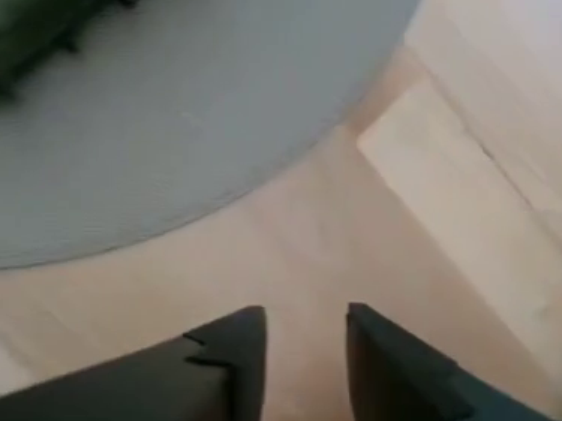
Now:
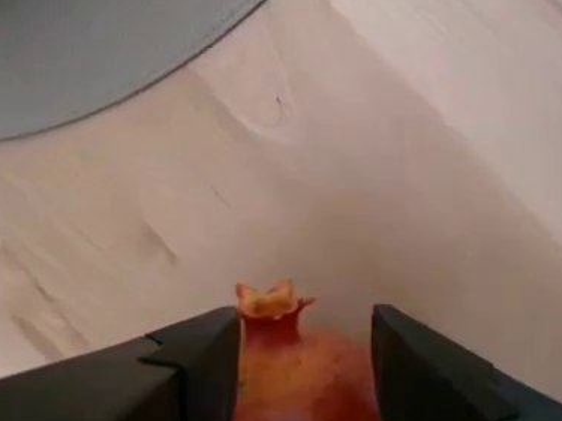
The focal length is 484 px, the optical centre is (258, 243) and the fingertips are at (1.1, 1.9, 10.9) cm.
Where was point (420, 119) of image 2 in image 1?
[421, 245]
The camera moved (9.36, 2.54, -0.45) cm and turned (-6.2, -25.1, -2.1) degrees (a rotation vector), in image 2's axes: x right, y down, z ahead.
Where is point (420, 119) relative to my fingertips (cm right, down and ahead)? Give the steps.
Same point in image 1: (421, 245)
Lens distortion: small
With the camera's turn undone = (421, 245) rotated by (6.2, 25.1, 2.1) degrees = (724, 197)
Parallax in x = 724 - 420 = 304 px
Pixels from centre = 724 - 258 = 466 px
Depth = (focal length * move right - pixels from centre * move ahead) / parallax = (484 * 9.36 - 466 * (-0.45)) / 304 = (4530.24 - (-209.7)) / 304 = 4739.94 / 304 = 15.6 cm
Right of the camera = (x - centre x) * depth / focal length = (420 - 258) * 15.6 / 484 = 5.2 cm
Down from the camera = (y - centre y) * depth / focal length = (119 - 243) * 15.6 / 484 = -4.0 cm
From the fingertips = (right, down, depth) - fingertips = (5.2, -4.0, 15.6) - (1.1, 1.9, 10.9) = (4.1, -5.9, 4.7) cm
Between the fingers? no
